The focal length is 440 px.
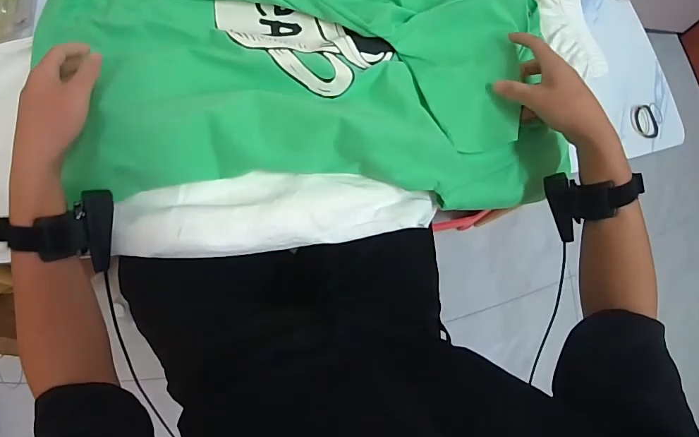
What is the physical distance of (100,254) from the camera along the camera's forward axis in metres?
0.33

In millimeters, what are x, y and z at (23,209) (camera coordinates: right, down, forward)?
(-241, 2, 259)

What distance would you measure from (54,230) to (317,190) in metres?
0.23

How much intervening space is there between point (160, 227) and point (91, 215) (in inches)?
2.50

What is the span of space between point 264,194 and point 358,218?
89 millimetres

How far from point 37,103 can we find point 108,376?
237mm

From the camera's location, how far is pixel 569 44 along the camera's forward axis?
1.632ft

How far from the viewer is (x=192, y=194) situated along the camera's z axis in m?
0.38

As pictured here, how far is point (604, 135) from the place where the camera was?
367 mm

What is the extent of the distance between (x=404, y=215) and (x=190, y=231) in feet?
0.64

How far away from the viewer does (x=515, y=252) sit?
1.25m

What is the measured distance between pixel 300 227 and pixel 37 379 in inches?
10.53

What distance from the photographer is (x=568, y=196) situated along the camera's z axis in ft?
1.36

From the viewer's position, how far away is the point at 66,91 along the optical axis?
287mm

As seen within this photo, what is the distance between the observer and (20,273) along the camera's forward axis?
0.27m

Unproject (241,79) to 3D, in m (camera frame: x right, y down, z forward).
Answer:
(-0.101, -0.130, 0.388)

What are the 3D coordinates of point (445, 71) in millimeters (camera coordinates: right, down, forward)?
(106, -154, 445)

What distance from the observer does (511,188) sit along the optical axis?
1.459ft
